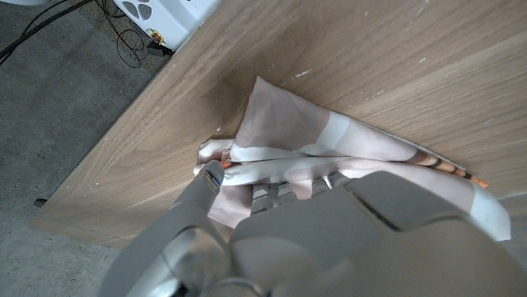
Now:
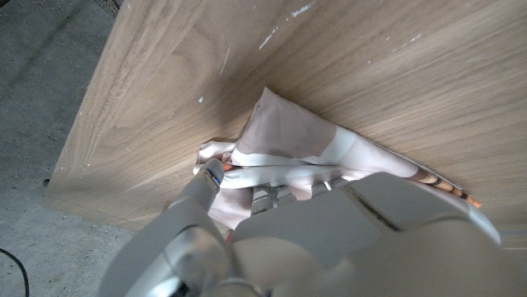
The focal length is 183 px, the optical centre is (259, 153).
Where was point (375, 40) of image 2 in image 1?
[348, 94]
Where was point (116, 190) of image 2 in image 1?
[118, 207]
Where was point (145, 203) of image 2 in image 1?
[145, 219]
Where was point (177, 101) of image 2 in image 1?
[197, 130]
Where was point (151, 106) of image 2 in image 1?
[173, 133]
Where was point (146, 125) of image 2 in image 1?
[165, 149]
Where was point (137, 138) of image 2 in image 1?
[153, 159]
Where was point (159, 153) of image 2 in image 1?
[171, 172]
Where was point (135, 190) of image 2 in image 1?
[138, 206]
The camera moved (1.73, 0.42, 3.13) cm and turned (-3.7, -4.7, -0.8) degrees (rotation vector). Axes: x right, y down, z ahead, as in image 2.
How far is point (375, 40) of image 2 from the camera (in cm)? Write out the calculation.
Same point in image 1: (348, 94)
Lens distortion: small, but non-square pixels can throw off triangulation
Depth by eye ≈ 8.3 cm
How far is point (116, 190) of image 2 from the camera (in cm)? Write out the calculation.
Same point in image 1: (118, 207)
Lens distortion: small
With the camera's turn undone = (118, 207) rotated by (3.7, 4.7, 0.8) degrees = (142, 190)
Parallax in x = 142 - 116 = 26 px
Pixels from centre = 142 - 259 = -117 px
Depth = (focal length * move right - pixels from centre * move ahead) / parallax = (183 * 1.73 - (-117) * 3.13) / 26 = (316.59 - (-366.21)) / 26 = 682.8 / 26 = 26.3 cm
